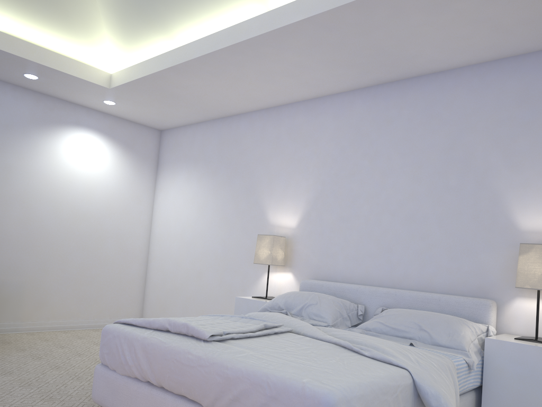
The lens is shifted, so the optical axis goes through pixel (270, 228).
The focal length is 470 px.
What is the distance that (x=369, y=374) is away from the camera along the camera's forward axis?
6.43ft

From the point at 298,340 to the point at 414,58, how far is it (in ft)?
7.31

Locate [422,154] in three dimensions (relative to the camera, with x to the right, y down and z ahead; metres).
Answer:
(1.17, -0.57, 3.62)

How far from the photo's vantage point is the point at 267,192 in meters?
4.69

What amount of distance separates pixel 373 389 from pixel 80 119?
4647mm

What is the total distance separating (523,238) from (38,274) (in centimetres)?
454

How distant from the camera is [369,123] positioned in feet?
13.0

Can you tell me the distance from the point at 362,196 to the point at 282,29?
1.49m

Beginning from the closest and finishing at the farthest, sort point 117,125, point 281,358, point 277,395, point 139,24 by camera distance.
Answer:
point 277,395
point 281,358
point 139,24
point 117,125

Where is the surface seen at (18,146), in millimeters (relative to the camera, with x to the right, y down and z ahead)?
(-2578, -837, 4781)

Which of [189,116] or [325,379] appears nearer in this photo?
[325,379]

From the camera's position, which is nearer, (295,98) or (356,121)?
(356,121)

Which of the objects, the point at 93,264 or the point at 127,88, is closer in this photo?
the point at 127,88

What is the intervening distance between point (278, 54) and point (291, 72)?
348 millimetres

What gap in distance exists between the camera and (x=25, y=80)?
4.58 m

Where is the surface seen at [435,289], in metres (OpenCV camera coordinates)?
(1.21, 0.44, 3.44)

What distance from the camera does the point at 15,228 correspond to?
15.7 feet

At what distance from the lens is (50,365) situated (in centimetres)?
363

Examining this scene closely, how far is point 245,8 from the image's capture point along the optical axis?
11.3ft

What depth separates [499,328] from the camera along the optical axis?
3127 millimetres

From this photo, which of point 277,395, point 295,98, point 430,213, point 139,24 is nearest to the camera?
point 277,395

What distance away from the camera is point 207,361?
206 cm

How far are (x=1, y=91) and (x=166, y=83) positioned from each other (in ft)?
5.72
